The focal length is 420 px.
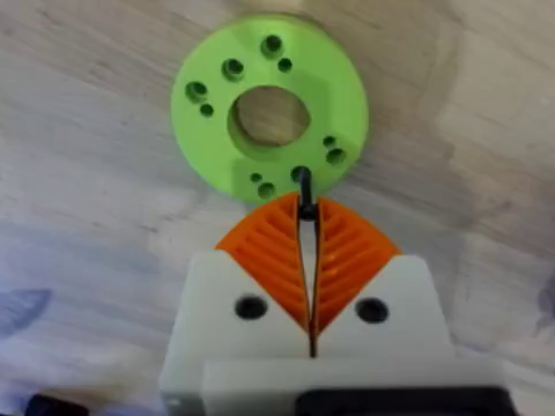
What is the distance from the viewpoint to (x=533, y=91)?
19.5 centimetres

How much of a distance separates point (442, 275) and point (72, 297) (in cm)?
24.0

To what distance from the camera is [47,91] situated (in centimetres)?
20.8

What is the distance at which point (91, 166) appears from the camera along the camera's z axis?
230 mm

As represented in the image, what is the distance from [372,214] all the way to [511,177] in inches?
3.01

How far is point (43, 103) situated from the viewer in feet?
0.693

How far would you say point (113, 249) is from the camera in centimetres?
26.1

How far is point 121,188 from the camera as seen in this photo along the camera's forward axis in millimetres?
237

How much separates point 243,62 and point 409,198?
0.118 metres

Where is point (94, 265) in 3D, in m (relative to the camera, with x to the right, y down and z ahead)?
(-0.113, 0.035, 0.269)

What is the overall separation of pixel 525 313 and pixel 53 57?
0.314 metres

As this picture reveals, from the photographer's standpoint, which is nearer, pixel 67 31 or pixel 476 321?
pixel 67 31

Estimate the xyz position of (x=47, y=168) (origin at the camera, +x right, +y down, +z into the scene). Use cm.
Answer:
(-12.2, -2.1, 23.2)

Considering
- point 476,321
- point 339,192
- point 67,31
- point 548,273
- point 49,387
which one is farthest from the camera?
point 49,387

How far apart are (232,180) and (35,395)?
0.273 metres

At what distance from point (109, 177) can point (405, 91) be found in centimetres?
16.0

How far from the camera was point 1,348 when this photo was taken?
318mm

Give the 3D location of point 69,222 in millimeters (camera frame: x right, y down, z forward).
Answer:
(-120, 8, 251)

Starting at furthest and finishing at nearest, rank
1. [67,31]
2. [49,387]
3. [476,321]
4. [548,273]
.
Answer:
[49,387]
[476,321]
[548,273]
[67,31]

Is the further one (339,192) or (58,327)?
(58,327)

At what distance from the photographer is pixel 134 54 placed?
0.196m

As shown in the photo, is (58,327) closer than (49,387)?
Yes

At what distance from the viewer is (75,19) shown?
0.618ft
